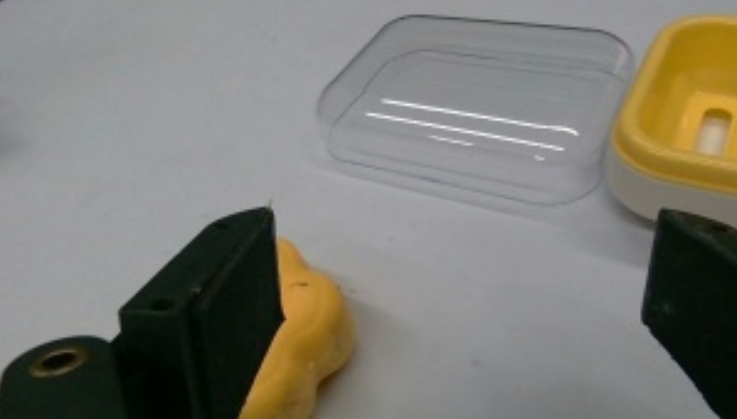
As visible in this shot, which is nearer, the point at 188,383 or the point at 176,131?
the point at 188,383

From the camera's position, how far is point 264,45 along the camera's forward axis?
345mm

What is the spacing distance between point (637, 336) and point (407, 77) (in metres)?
0.177

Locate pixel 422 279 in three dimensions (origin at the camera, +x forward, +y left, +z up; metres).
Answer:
(0.192, -0.020, -0.025)

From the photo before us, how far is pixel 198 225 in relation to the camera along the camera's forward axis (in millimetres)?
241

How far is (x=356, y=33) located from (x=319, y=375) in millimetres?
232

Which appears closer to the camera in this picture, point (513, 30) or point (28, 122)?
point (513, 30)

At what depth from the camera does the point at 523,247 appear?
19.1cm

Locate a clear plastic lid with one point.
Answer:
(474, 104)

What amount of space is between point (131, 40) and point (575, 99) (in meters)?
0.310

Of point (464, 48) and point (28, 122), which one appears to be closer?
point (464, 48)

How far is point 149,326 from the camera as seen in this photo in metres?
0.067

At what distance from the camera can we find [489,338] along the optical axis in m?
0.170

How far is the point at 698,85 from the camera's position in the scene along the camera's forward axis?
210mm

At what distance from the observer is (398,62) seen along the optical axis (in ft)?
0.971

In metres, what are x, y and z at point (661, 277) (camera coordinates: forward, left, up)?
(0.091, -0.053, -0.012)

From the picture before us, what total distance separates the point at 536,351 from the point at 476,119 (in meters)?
0.121

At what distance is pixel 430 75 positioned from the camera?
0.280 m
